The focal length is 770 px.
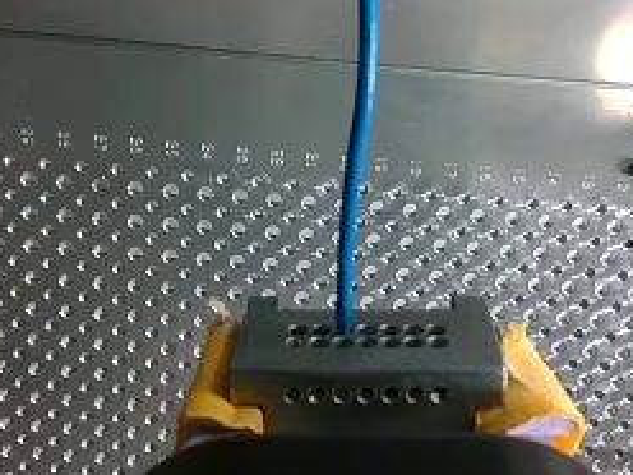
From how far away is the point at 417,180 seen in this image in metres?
0.44

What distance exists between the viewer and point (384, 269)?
45.8 cm

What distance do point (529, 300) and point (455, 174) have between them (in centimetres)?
9.1

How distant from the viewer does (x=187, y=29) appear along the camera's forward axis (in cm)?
42.1

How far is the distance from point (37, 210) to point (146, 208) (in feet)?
0.21

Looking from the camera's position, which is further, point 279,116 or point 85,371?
point 85,371

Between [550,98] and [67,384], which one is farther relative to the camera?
[67,384]

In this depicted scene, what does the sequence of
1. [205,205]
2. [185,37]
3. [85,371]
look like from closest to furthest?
[185,37]
[205,205]
[85,371]

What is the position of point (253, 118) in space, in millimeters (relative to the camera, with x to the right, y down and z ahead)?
(-35, -67, 434)

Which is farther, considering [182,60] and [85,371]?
[85,371]

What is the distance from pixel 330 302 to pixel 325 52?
14.7cm

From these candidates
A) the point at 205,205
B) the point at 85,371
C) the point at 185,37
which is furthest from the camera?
the point at 85,371

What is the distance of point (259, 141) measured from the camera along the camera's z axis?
17.24 inches

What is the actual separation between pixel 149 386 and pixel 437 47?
27.0 centimetres

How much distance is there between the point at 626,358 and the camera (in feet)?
1.54

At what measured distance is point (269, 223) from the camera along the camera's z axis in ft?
1.48

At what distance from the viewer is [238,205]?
1.474 ft

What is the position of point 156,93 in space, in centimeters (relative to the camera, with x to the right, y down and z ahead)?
(-8.8, -8.0, 43.2)

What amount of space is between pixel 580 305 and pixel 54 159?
0.32 m

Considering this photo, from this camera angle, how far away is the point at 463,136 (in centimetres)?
43.2

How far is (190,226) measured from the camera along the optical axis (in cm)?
45.4

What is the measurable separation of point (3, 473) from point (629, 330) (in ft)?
1.34

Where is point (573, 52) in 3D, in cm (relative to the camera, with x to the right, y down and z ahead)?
(14.0, -10.1, 41.6)
